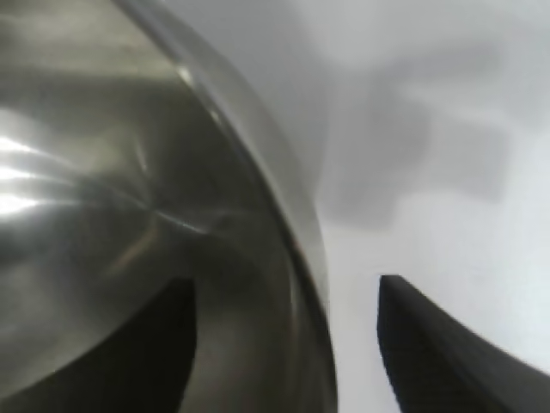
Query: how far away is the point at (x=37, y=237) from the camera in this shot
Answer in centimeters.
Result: About 19.7 centimetres from the camera.
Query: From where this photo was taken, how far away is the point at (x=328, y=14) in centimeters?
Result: That's 15.4 centimetres.
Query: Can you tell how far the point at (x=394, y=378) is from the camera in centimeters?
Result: Somewhere near 10.7 centimetres.
